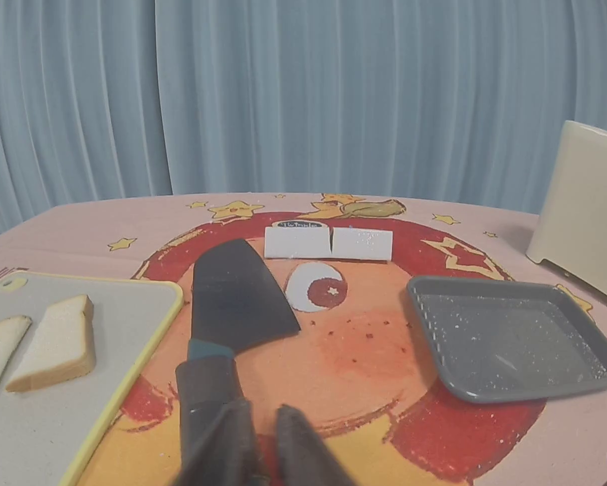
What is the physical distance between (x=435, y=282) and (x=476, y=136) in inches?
37.90

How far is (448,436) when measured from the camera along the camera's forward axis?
9.4cm

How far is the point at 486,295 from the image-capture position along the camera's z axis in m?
0.188

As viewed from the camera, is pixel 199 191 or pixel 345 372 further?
pixel 199 191

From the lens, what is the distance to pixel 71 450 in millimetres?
65

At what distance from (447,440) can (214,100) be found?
3.359ft

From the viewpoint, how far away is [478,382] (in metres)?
0.117

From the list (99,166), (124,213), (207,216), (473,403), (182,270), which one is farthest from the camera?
(99,166)

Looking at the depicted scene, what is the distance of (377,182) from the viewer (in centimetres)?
94.2

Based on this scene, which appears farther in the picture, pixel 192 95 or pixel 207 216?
pixel 192 95

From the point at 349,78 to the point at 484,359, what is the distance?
0.908 m

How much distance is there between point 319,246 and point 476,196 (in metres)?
0.984

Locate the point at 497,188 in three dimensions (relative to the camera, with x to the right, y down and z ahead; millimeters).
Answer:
(755, -223, 899)

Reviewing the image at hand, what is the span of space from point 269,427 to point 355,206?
346mm

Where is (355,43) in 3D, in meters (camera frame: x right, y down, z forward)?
(0.187, -0.654, 0.750)

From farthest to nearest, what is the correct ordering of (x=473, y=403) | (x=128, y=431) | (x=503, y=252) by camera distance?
(x=503, y=252) > (x=473, y=403) > (x=128, y=431)

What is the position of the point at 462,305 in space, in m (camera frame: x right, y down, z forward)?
(0.121, 0.044, 0.180)

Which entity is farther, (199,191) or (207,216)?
(199,191)

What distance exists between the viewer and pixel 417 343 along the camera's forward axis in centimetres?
14.9

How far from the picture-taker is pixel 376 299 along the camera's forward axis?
19.0 centimetres

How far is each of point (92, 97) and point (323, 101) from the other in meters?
0.952

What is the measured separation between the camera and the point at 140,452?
7.7 centimetres

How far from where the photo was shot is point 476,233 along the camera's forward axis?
0.322 metres
